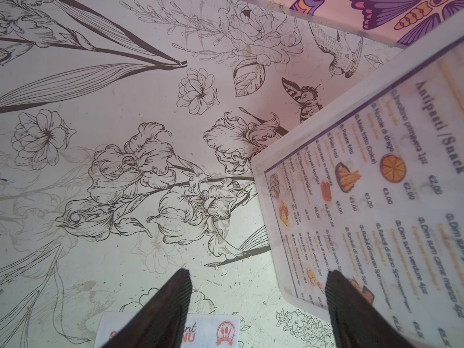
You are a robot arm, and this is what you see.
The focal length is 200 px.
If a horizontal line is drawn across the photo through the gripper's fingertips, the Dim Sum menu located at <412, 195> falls above it.
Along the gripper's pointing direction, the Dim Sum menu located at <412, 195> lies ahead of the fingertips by 0.032 metres.
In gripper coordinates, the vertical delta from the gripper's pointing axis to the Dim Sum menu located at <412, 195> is 0.025 metres up.
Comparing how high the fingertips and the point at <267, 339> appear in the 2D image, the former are higher.
